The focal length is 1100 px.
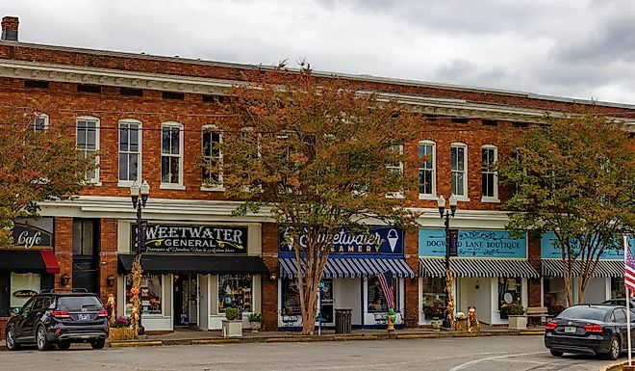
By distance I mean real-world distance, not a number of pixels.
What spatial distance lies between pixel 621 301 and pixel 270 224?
41.6 feet

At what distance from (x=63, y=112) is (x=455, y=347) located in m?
14.8

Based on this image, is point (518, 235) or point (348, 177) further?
point (518, 235)

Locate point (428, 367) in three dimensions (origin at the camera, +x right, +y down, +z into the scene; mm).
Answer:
(2387, 3906, 23719)

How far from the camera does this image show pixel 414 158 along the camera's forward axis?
128 feet

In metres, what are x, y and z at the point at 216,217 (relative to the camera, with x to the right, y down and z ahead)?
(-3.50, 1.11, 38.44)

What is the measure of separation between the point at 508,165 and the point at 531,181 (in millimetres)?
1147

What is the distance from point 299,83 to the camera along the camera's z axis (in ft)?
122

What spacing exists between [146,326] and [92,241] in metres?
3.37

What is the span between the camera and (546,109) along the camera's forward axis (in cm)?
4662

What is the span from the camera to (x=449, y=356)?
27.3m

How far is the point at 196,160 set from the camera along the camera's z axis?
3834cm

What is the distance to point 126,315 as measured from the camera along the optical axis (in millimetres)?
36812

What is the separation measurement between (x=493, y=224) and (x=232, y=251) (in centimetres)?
1161

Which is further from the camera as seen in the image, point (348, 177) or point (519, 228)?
point (519, 228)

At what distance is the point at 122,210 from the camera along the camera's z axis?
36.8 meters

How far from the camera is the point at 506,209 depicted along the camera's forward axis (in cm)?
4481

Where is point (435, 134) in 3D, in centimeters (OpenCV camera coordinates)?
(462, -200, 4331)

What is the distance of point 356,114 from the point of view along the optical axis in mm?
36375

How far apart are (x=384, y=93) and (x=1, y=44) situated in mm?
14249

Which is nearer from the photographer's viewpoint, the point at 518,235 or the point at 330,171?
the point at 330,171
